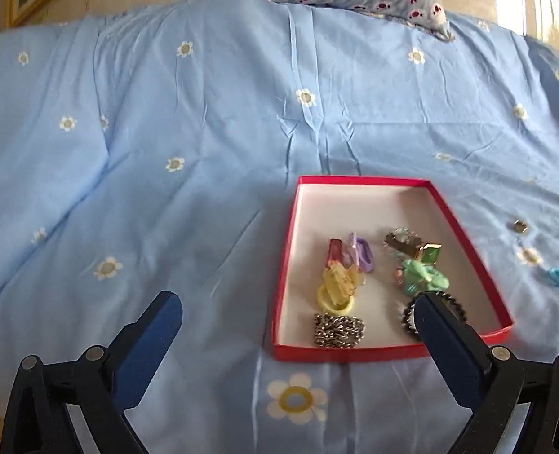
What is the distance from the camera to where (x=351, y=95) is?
1.880 feet

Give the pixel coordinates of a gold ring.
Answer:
[520, 227]

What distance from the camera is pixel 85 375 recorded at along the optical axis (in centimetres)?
5.5

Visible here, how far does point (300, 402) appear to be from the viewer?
181 mm

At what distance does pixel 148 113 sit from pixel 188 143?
15.6cm

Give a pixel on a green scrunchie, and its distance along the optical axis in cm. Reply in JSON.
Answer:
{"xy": [421, 274], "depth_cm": 23.6}

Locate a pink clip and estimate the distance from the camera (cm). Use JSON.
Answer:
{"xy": [336, 252], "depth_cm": 30.1}

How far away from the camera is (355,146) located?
558 mm

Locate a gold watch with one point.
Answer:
(414, 243)

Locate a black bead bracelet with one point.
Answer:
(409,316)

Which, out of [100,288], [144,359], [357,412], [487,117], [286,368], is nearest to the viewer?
[144,359]

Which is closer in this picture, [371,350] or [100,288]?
[371,350]

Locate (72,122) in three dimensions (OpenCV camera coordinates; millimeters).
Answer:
(-558, -267, 545)

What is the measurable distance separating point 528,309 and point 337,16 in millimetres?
715

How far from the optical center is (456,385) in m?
0.064

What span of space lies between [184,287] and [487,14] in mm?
1087

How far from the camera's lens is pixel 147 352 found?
0.257 feet

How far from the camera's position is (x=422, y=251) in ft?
0.859

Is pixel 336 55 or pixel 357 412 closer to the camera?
pixel 357 412

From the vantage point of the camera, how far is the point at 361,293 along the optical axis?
0.261m

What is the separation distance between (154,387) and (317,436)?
5.76 inches

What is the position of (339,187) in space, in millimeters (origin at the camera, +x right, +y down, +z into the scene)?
(92, -62, 420)

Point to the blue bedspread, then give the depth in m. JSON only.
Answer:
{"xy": [175, 135], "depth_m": 0.608}
